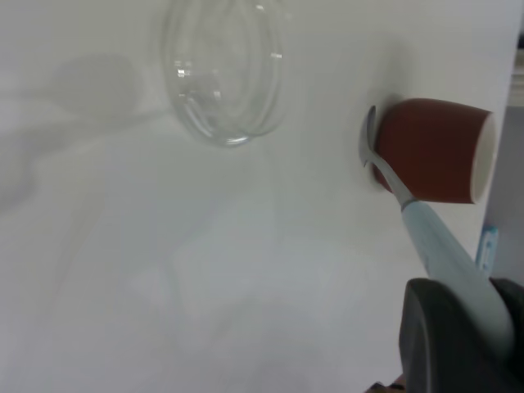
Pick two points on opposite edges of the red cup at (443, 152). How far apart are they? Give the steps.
True size ≈ 11.4 cm
Edges: (377, 139), (492, 162)
Size in pixels = √((492 − 377)² + (162 − 139)²) = 117 px
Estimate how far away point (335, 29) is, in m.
0.37
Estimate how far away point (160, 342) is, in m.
0.28
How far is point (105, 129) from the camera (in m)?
0.22
